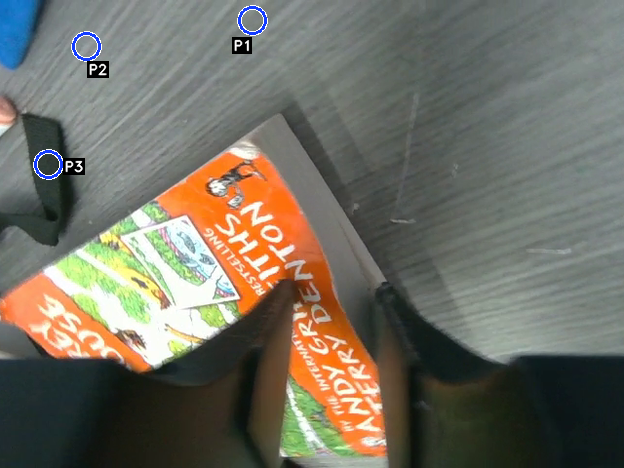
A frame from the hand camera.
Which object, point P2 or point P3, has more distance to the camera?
I'd go with point P3.

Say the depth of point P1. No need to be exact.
Looks like 14 centimeters.

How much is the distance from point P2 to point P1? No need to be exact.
Looks like 8 centimeters.

